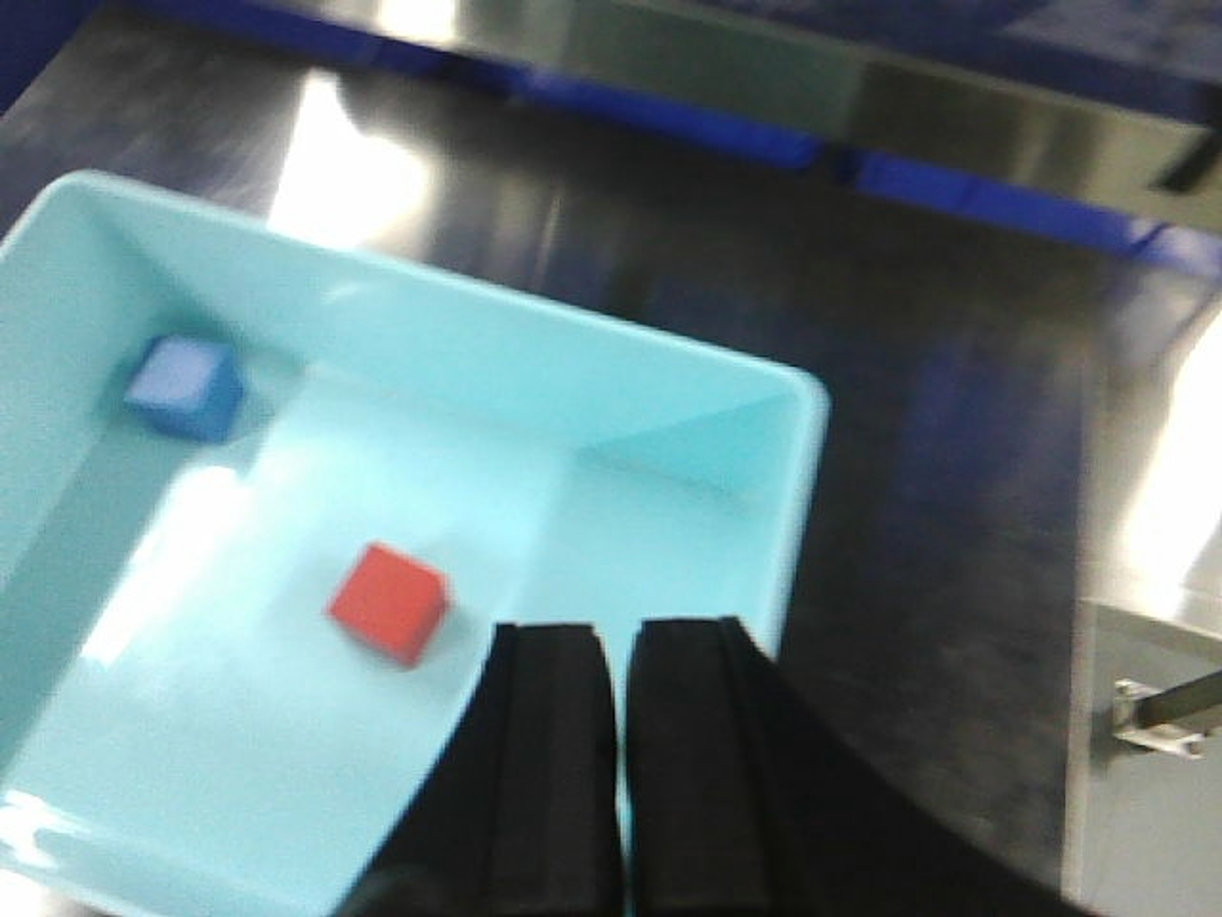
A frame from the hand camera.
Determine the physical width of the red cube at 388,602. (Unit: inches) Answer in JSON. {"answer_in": 1.7}
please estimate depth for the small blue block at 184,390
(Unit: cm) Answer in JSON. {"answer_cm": 42.4}
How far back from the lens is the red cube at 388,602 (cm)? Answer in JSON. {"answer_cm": 38.6}
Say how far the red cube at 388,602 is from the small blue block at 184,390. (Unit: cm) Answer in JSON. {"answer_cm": 13.9}
